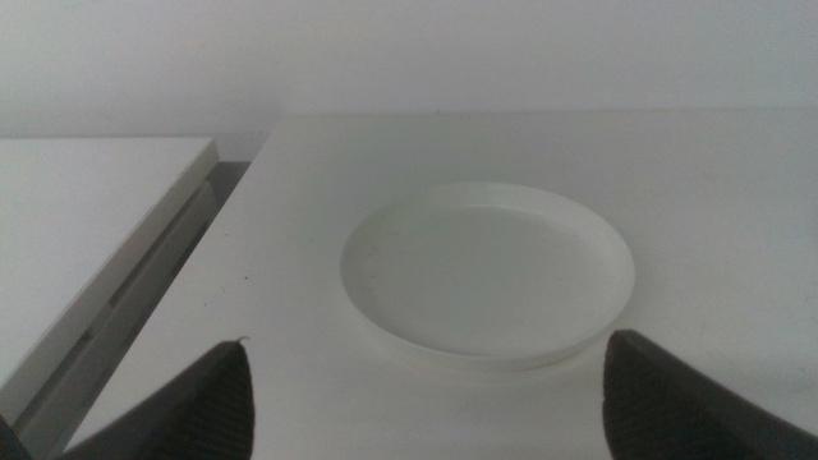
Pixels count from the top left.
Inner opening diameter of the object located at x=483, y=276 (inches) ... 7
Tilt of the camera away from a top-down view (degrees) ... 56
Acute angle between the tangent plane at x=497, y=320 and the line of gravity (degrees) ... 90
